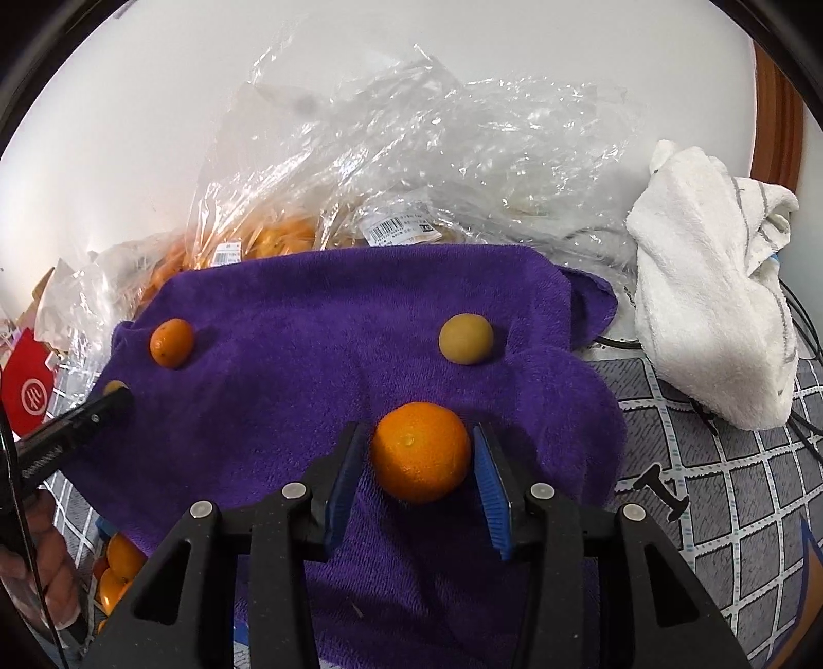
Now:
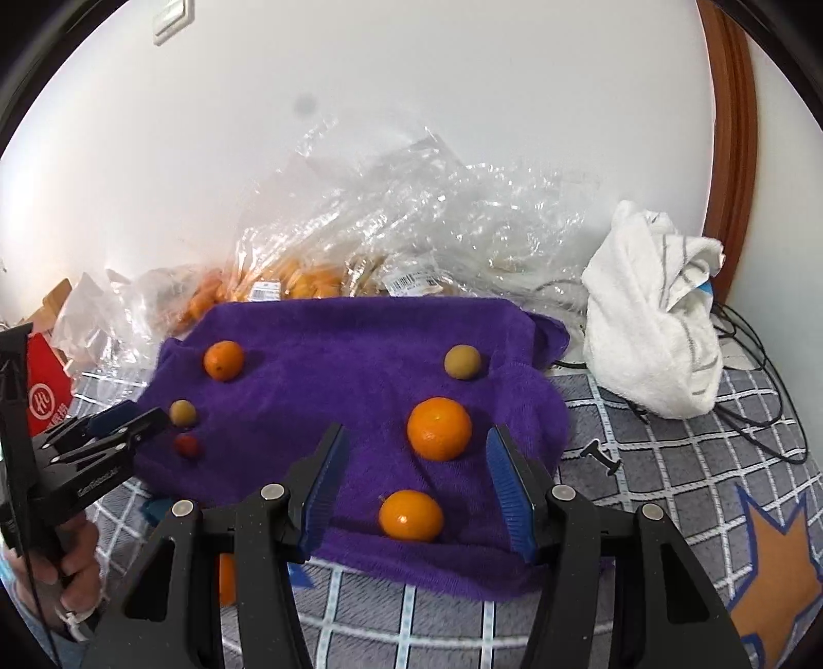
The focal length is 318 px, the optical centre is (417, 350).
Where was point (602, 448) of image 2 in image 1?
[665, 477]
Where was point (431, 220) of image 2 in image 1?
[425, 149]
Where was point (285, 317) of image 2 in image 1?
[242, 282]
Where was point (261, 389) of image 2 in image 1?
[208, 378]
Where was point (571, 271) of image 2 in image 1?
[610, 217]
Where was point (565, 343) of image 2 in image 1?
[610, 312]
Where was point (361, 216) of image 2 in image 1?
[339, 155]
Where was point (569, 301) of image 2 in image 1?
[611, 255]
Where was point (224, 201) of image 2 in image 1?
[190, 159]
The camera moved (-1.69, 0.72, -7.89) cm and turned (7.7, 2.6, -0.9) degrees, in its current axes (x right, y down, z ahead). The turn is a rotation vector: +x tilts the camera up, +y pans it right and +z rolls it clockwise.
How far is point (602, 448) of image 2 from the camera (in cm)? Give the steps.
In image 1: (665, 477)
Lens distortion: too large to triangulate
Depth by eye ≈ 17.7 cm
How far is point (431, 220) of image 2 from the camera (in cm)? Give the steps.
In image 1: (425, 149)
Lens distortion: too large to triangulate
Depth by eye ≈ 32.2 cm
